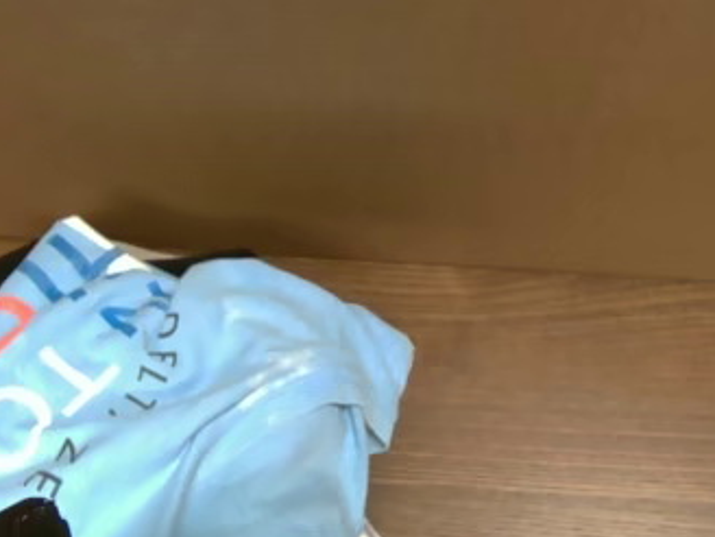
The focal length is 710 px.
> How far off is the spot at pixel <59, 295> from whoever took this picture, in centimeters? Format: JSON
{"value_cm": 36.0}
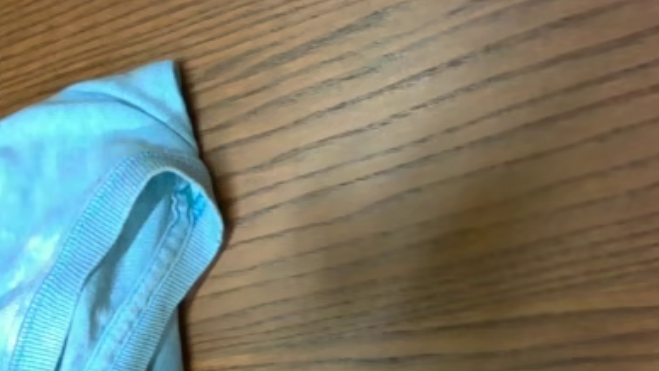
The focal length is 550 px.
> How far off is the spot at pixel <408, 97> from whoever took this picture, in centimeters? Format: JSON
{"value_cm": 21.2}
